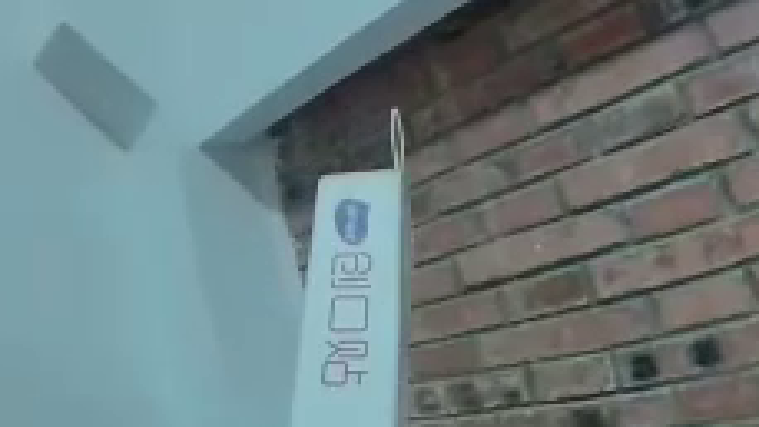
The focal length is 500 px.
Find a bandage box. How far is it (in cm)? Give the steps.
Location: (346, 355)
Opposite edges: (295, 378), (401, 387)
Size in the image = sqrt((401 - 295)^2 + (387 - 378)^2) = 106 px
Physical size: about 2.3 cm
Distance from the camera = focal length * physical size / size in the image = 500 * 2.3 / 106 = 10.8 cm
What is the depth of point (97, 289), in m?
0.777
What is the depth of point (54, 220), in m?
0.760
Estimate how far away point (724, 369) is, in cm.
50.1
